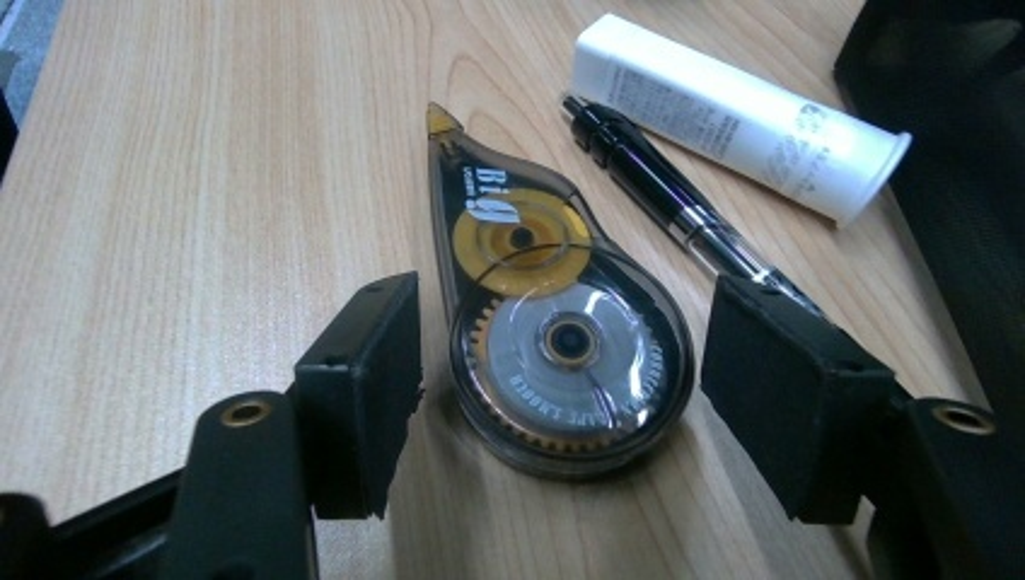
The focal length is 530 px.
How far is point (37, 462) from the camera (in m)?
0.10
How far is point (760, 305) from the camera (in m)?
0.08
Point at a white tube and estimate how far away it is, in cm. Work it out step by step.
Position in the image: (784, 138)
Endpoints: (575, 59), (883, 183)
Apparent span = √((883 − 575)² + (183 − 59)²) = 332 px
True span ≈ 8.7 cm
Depth = focal length × true span ÷ apparent span = 530 × 8.7 ÷ 332 = 13.9 cm
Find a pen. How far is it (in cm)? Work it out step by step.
Position in the image: (663, 192)
Endpoints: (667, 232), (703, 196)
Apparent span = √((703 − 667)² + (232 − 196)²) = 51 px
True span ≈ 1.3 cm
Depth = focal length × true span ÷ apparent span = 530 × 1.3 ÷ 51 = 13.5 cm
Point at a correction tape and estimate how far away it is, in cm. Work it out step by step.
Position in the image: (571, 354)
Endpoints: (445, 299), (649, 273)
Apparent span = √((649 − 445)² + (299 − 273)²) = 206 px
True span ≈ 4.4 cm
Depth = focal length × true span ÷ apparent span = 530 × 4.4 ÷ 206 = 11.3 cm
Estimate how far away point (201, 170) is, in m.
0.14
